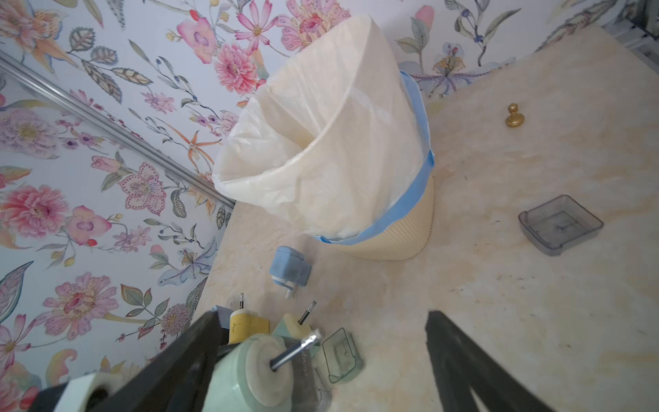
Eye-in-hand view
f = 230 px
The distance from the camera to pixel (114, 343) is 675 millimeters.
From where the picture was taken, pixel (505, 249) is about 333 millimeters away.
From where the picture was taken, pixel (523, 227) is about 323 millimeters away.
distance from pixel (491, 15) to pixel (505, 249) is roughly 400 millimeters
The estimated depth of pixel (89, 319) from the camera is 648 millimeters.
